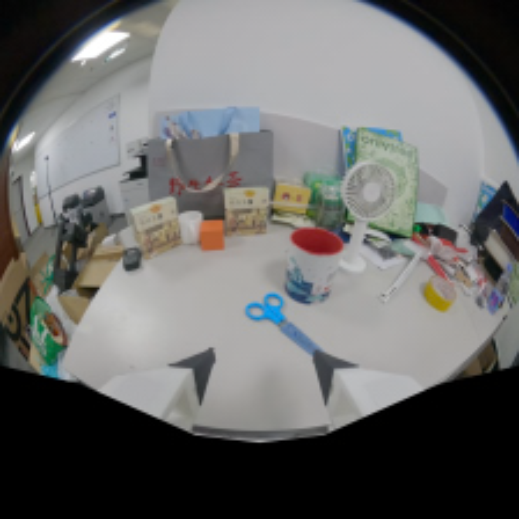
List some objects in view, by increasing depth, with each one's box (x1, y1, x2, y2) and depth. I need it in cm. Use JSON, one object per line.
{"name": "blue scissors", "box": [246, 292, 322, 354], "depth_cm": 29.0}
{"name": "white fan", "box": [341, 162, 396, 273], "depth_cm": 29.1}
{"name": "white paper cup", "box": [285, 227, 343, 304], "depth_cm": 33.7}
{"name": "black computer mouse", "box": [123, 248, 141, 271], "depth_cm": 36.6}
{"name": "beige cardboard box", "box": [130, 197, 181, 260], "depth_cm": 37.4}
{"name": "orange box", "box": [199, 220, 225, 250], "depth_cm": 40.0}
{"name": "white mug", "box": [178, 211, 204, 243], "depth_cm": 40.4}
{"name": "green book", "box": [357, 127, 419, 239], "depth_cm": 41.0}
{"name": "gray paper bag", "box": [148, 130, 273, 220], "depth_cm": 41.3}
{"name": "beige cardboard box", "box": [225, 188, 269, 236], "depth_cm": 43.7}
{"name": "yellow box", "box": [273, 183, 310, 213], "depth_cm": 50.5}
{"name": "beige cardboard box", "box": [74, 246, 123, 299], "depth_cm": 125.6}

